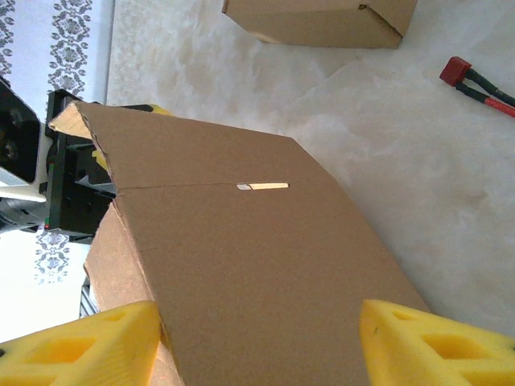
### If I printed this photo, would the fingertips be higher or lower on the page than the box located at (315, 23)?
lower

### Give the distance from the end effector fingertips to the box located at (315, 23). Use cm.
20.7cm

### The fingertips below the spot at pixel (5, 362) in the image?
no

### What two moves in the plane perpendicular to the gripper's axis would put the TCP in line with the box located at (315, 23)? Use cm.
right by 4.1cm; up by 8.6cm

